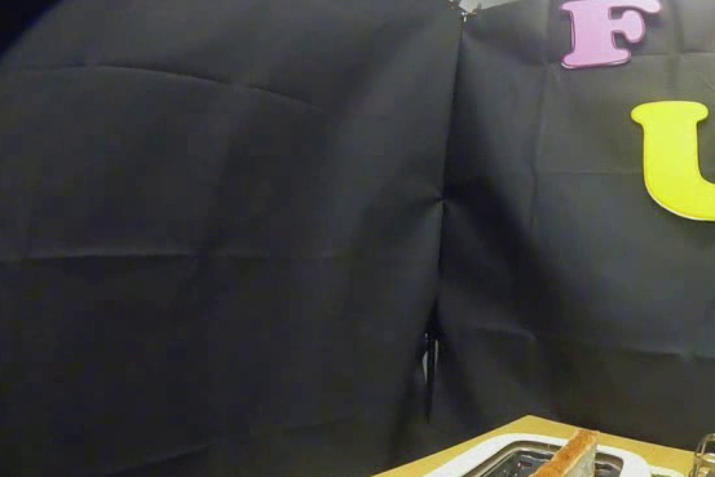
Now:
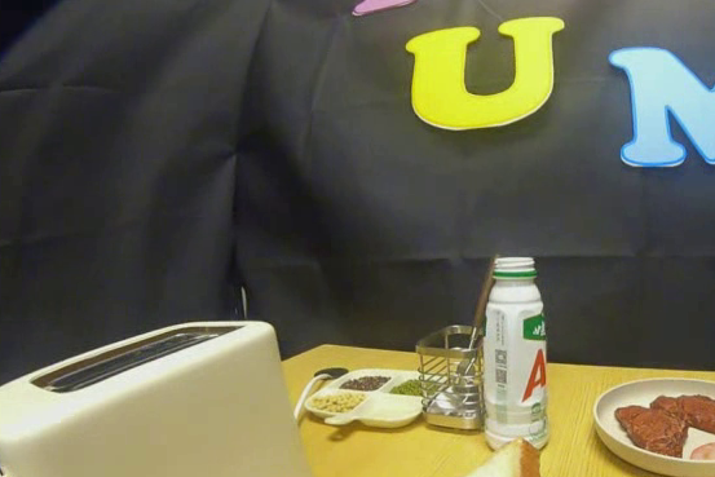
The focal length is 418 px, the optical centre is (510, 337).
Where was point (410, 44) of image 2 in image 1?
[635, 113]
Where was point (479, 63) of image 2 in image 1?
[710, 147]
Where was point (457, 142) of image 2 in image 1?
[691, 232]
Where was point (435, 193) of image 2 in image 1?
[674, 282]
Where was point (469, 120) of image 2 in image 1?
[708, 211]
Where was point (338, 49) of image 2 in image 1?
[553, 104]
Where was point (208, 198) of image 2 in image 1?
[413, 247]
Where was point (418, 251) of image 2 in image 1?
[651, 339]
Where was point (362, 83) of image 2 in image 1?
[590, 150]
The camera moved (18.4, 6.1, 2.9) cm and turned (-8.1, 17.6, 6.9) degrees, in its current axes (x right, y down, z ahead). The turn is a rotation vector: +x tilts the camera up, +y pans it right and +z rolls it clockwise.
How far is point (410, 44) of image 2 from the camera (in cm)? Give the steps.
Same point in image 1: (635, 113)
Lens distortion: too large to triangulate
Depth ≈ 63.3 cm
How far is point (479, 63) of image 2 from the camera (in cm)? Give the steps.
Same point in image 1: (710, 147)
Lens distortion: too large to triangulate
Depth ≈ 62.6 cm
